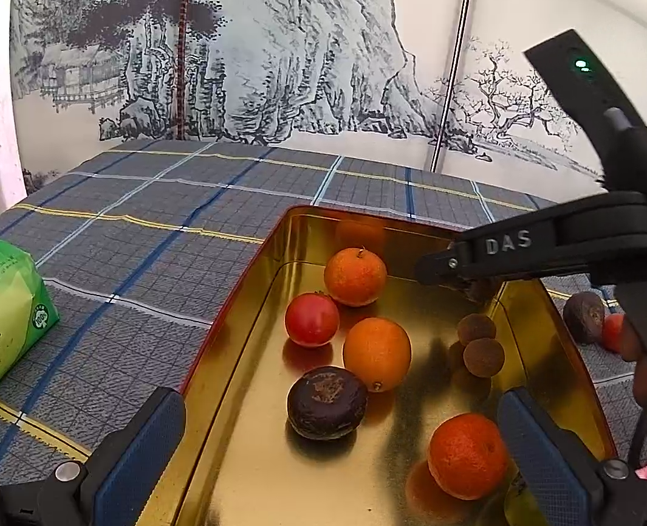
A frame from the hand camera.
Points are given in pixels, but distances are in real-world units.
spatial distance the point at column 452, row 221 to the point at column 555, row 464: 35.9 centimetres.
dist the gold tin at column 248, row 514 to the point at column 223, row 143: 54.4 centimetres.
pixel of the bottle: No bottle in view.
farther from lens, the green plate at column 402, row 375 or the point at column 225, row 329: No green plate visible.
